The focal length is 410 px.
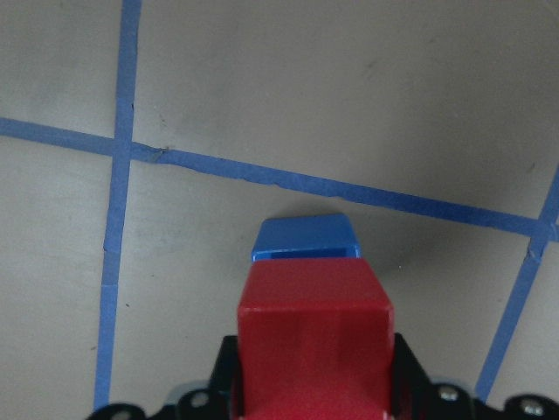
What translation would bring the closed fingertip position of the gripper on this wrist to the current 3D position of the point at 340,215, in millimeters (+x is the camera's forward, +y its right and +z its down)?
(64, 21, -55)

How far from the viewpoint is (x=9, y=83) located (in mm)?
217

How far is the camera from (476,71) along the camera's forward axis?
0.204m

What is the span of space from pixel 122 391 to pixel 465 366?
8.64 inches

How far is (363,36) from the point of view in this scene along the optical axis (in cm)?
20.3

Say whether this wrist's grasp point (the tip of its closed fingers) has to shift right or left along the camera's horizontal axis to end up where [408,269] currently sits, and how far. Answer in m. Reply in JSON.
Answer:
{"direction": "right", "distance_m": 0.061}

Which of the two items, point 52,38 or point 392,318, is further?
point 52,38

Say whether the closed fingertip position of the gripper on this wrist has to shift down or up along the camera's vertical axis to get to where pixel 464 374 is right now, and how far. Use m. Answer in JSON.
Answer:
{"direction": "down", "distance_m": 0.044}

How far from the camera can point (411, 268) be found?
23.3 cm

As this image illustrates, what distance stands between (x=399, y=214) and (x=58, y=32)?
0.205m

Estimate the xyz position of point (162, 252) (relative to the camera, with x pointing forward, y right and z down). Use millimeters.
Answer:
(239, -70, 25)

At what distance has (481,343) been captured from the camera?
244mm

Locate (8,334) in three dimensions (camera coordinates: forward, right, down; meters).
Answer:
(0.259, -0.176, 0.080)

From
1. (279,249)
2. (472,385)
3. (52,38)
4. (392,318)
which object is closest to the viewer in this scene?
(392,318)

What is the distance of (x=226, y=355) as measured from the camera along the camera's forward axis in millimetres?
138

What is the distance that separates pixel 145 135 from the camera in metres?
0.221

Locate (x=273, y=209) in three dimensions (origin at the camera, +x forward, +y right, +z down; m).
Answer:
(0.228, -0.004, 0.000)

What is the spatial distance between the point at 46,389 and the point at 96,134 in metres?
0.177

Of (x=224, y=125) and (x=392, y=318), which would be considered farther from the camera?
(x=224, y=125)

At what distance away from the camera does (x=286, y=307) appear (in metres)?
0.132

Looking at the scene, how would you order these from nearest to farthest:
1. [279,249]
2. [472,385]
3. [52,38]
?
[279,249] → [52,38] → [472,385]

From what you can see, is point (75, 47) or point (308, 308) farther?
point (75, 47)

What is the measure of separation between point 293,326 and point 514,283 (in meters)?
0.165

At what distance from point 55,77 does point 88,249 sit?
0.320 ft

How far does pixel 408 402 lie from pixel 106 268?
0.620ft

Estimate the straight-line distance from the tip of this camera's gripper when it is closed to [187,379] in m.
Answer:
0.134

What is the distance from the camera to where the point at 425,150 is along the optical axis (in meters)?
0.216
